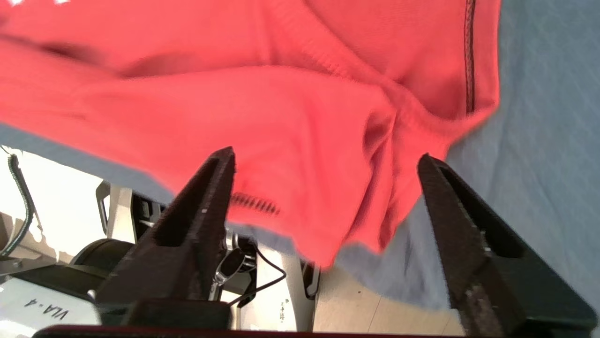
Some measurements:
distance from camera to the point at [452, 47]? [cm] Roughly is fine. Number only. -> 13
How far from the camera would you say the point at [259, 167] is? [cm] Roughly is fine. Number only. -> 18
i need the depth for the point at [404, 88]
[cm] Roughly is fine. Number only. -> 14
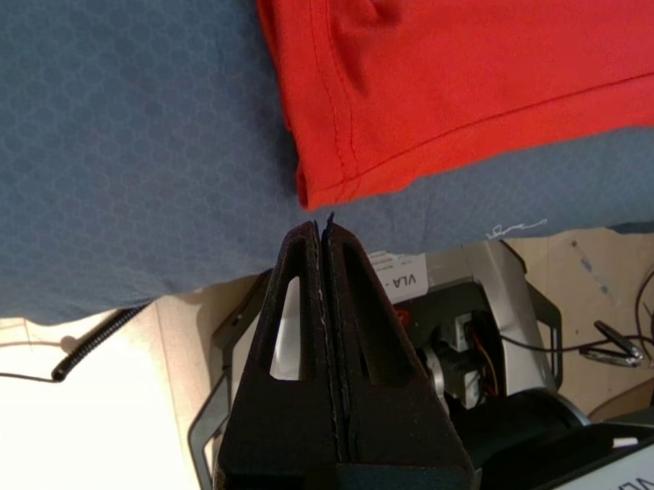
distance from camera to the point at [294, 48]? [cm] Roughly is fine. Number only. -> 16
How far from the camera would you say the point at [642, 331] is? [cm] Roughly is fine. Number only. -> 120
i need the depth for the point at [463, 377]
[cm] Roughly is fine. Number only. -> 78
